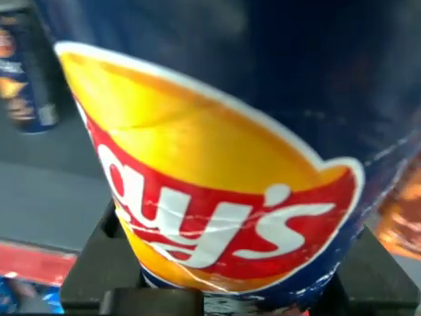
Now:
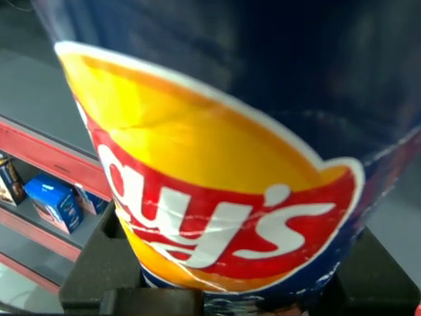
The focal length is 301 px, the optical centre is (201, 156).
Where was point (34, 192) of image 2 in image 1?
out of view
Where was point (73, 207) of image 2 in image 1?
[7, 294]
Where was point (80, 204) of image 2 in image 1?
[15, 290]
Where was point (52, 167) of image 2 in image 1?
out of view
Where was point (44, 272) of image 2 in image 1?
out of view
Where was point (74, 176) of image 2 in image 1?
out of view
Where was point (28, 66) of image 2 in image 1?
out of view
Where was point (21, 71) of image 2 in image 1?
out of view
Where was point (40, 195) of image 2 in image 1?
out of view
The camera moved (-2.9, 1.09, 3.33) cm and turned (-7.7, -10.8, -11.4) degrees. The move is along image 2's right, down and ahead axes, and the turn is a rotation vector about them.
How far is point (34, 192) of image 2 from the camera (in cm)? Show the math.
In image 1: out of view, so can't triangulate
Depth by eye ≈ 64.6 cm
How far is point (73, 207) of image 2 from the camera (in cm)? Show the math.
In image 1: (7, 294)
Lens distortion: small
Corrected for the turn = (7, 294) rotated by (7.7, 10.8, 11.4) degrees = (69, 207)
Parallax in x = 69 - 73 = -4 px, too small to triangulate
Depth by eye ≈ 66.9 cm
